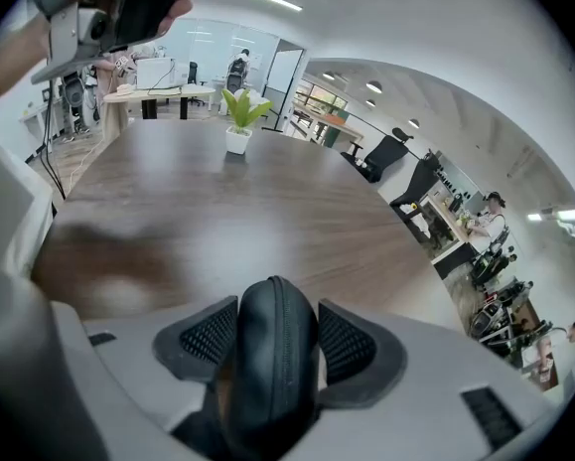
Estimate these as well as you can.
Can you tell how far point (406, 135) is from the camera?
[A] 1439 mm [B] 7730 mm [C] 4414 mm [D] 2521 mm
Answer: [A] 1439 mm
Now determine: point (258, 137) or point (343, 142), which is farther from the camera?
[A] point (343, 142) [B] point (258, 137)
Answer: [A] point (343, 142)
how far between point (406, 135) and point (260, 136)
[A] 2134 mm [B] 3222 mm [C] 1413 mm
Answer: [A] 2134 mm
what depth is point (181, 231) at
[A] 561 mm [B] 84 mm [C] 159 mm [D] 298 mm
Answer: [C] 159 mm
